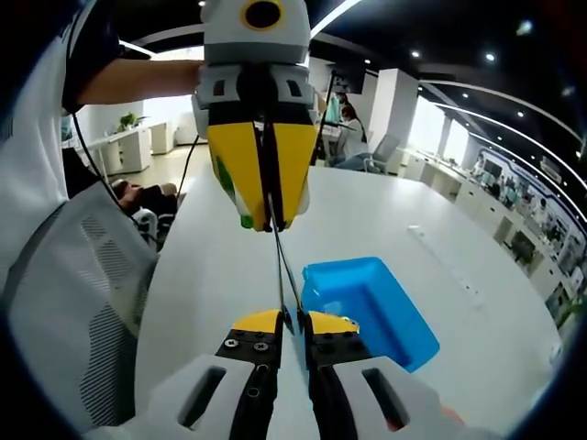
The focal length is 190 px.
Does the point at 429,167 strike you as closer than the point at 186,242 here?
No

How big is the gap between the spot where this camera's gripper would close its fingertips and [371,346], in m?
0.144

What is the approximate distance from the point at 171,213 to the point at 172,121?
3.875 meters

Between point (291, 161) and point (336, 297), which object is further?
point (336, 297)

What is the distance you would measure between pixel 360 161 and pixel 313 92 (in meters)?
2.155

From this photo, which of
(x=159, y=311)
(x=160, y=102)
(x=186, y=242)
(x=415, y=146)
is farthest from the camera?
(x=415, y=146)

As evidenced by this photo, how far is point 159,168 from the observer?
2505 millimetres

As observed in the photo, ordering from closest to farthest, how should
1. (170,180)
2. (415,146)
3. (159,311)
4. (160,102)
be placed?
(159,311) < (170,180) < (160,102) < (415,146)

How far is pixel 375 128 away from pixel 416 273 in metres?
4.256

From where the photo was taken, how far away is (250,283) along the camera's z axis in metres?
0.260

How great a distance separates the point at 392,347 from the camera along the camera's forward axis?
19.0 cm

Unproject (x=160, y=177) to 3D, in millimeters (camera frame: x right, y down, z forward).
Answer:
(-1916, -663, 2197)

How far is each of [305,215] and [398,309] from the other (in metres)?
0.285

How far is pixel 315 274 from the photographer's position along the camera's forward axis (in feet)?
0.779

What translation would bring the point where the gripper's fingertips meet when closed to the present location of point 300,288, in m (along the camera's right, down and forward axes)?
(0.003, 0.030, 0.142)

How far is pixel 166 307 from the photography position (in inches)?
7.62

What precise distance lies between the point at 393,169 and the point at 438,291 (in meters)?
4.207

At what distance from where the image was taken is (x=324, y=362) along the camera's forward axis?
60 mm

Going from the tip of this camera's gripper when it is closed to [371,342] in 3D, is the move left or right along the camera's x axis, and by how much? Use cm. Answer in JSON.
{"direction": "right", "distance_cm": 9.1}

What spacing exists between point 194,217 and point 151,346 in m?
0.275

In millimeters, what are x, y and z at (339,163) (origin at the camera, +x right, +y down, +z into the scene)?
(511, -702, 2130)

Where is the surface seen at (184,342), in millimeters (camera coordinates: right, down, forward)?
(-126, 135, 164)

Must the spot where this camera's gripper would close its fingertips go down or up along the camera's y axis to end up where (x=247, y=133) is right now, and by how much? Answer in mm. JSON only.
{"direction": "up", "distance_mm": 106}

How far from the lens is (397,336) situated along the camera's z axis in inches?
7.87

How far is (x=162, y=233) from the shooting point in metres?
0.671

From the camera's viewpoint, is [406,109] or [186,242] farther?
[406,109]

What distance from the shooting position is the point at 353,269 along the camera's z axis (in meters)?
0.259
